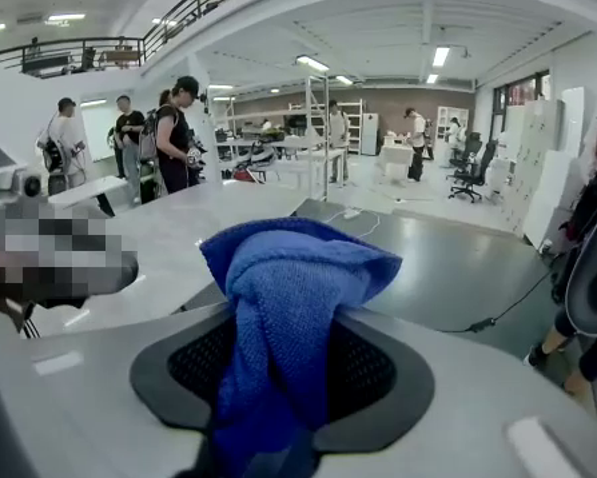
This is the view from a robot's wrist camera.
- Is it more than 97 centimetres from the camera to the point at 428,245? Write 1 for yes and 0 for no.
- 1
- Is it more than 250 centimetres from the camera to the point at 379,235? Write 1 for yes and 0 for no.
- 0
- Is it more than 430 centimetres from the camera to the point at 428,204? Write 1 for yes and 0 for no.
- 0
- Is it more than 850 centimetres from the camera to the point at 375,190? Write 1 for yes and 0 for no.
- 0
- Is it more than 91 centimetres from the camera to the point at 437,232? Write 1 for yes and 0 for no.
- 1
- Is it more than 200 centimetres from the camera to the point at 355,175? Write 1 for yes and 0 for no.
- 1
